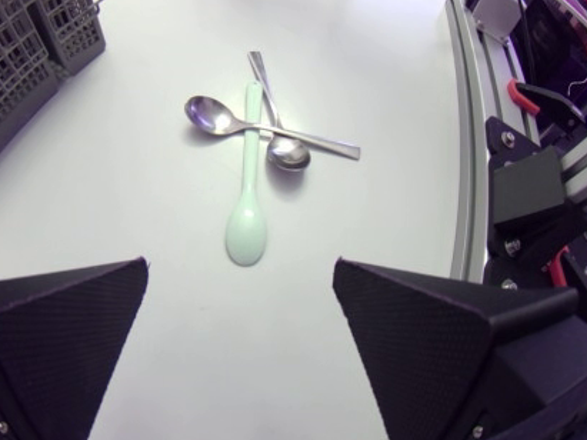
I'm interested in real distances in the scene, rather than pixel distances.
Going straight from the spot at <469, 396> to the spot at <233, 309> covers 5.9 inches.
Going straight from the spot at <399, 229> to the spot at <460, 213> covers 2.3 inches.
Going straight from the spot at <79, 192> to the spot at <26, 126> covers 3.7 inches.
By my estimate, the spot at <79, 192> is 7.3 inches from the camera.
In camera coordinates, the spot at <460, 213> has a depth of 9.0 inches.
